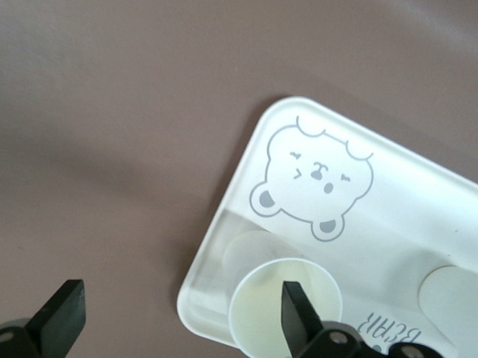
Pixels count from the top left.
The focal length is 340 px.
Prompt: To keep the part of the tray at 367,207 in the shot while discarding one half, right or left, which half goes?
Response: left

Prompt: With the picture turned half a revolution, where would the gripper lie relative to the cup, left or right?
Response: right

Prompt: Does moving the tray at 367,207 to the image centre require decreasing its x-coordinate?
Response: yes

